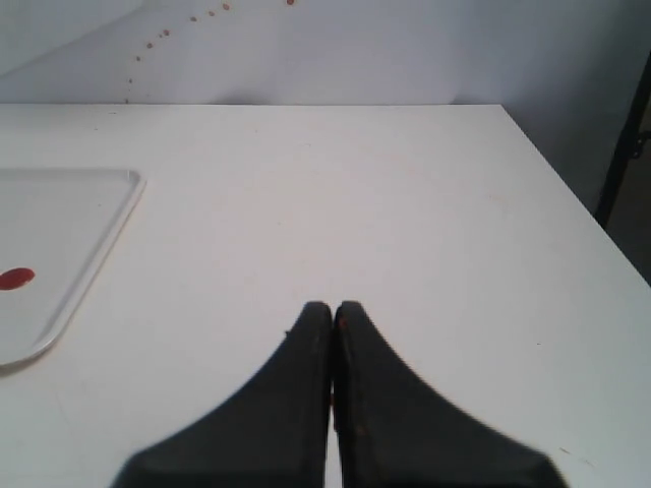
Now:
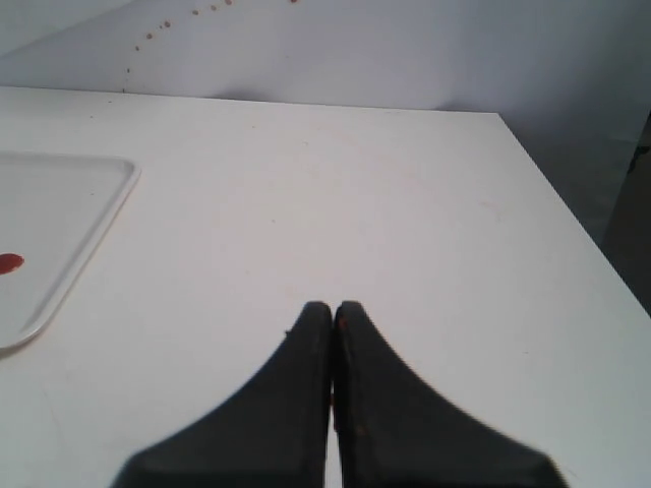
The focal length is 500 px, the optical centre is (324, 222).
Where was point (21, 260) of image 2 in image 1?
[32, 274]
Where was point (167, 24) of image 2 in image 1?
[166, 33]
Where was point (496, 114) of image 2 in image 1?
[499, 105]
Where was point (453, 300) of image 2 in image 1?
[462, 294]
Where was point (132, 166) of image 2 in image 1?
[138, 175]
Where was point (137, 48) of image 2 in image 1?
[138, 58]
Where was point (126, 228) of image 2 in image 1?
[134, 237]
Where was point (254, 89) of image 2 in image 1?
[255, 93]
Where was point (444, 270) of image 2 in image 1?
[452, 265]
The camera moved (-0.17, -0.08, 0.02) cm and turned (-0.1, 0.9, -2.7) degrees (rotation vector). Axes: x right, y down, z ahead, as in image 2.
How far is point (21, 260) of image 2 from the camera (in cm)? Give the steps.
Match in image 1: (32, 274)
Lens distortion: small
With the camera's turn undone = (32, 274) rotated by (0.1, -0.9, 2.7) degrees = (19, 259)
Shift in x = 19 - 21 = -2 px, too small to triangulate
Depth ~ 39.0 cm
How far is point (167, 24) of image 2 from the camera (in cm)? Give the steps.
Match in image 1: (166, 33)
Lens distortion: small
With the camera's turn undone = (166, 33) rotated by (0.1, -0.9, 2.7) degrees = (166, 24)
Shift in x = 166 - 167 = -1 px, too small to triangulate
Depth ~ 63.4 cm
